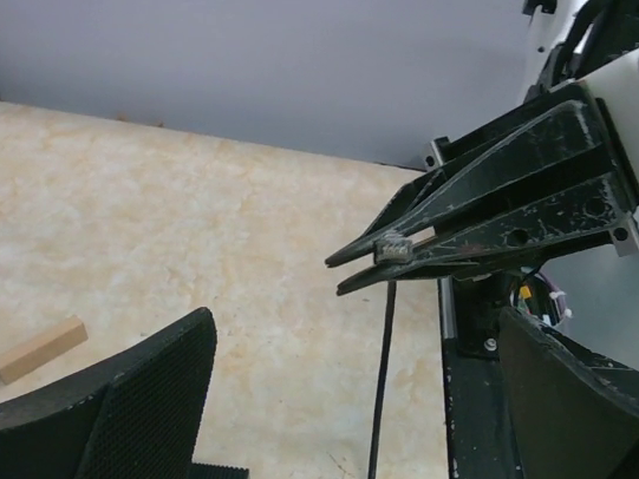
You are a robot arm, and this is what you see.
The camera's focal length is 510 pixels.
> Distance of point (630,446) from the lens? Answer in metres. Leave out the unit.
0.072
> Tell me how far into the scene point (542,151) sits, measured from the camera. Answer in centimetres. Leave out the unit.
20.2
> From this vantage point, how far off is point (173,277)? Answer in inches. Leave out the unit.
22.6
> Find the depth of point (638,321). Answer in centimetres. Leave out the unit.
58.8
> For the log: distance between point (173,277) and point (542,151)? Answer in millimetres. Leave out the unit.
457
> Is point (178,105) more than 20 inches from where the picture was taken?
yes
